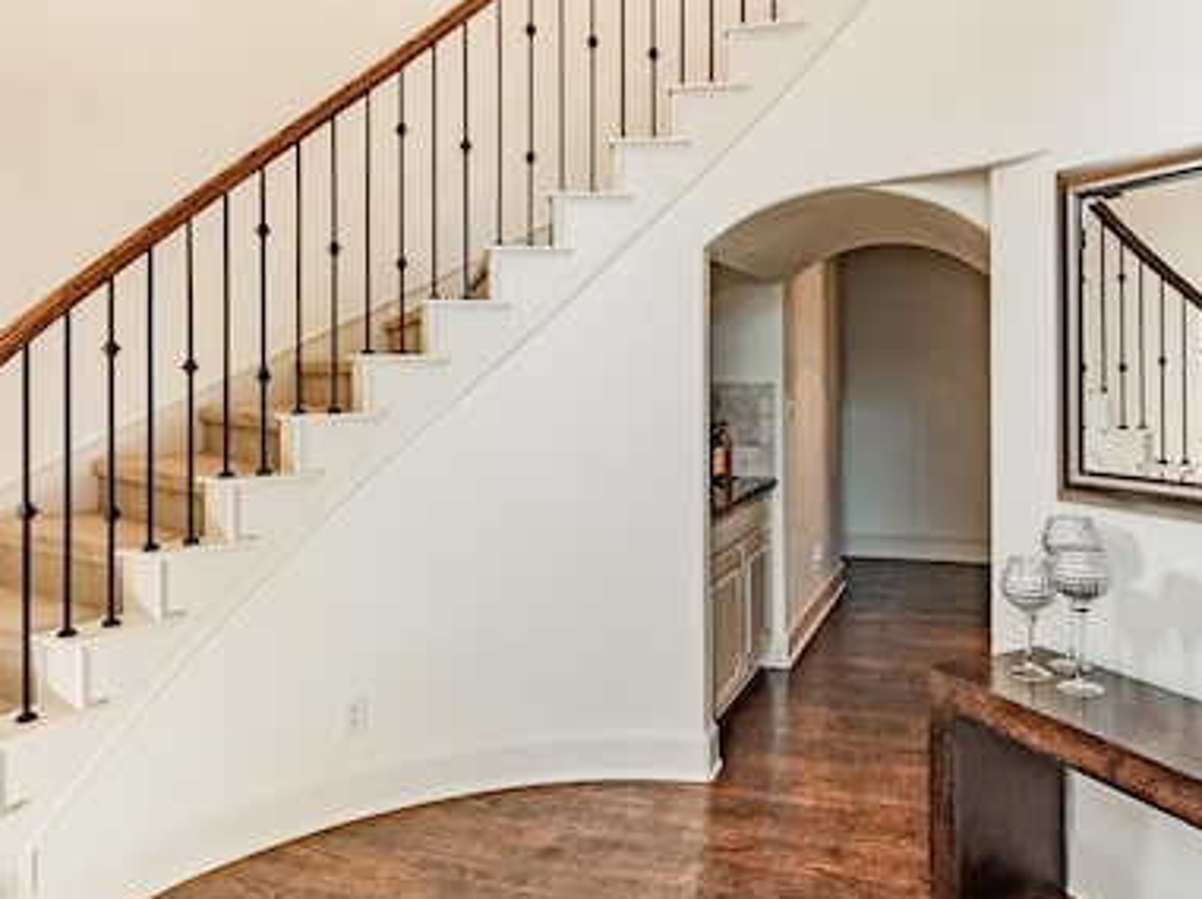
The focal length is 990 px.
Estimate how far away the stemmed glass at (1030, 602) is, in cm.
239.5
